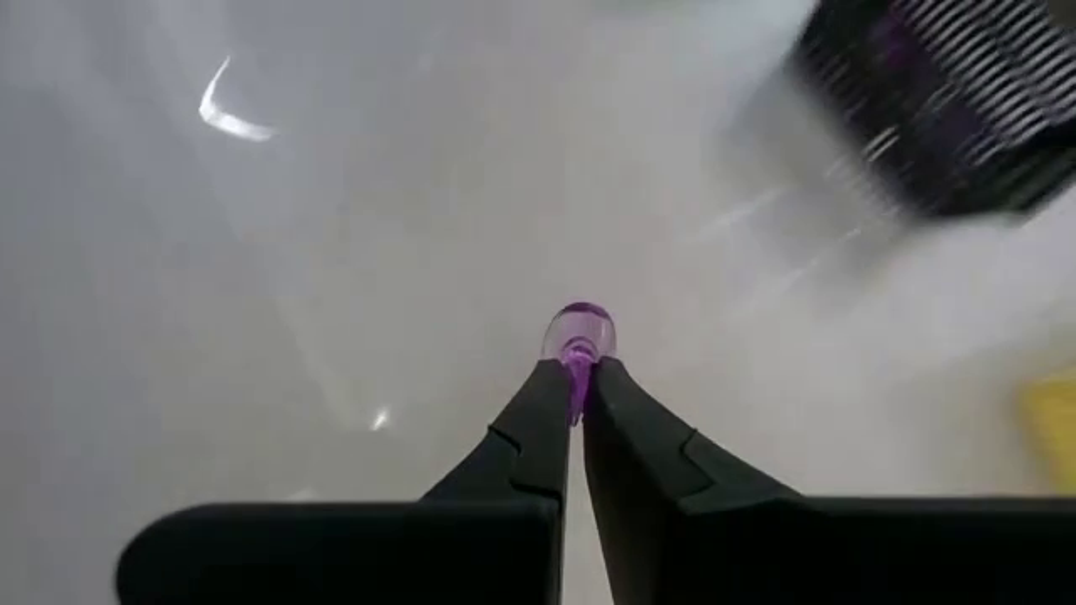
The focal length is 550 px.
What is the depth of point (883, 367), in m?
0.287
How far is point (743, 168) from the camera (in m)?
0.299
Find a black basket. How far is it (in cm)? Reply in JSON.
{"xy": [905, 115], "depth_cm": 27.2}
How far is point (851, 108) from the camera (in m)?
0.300
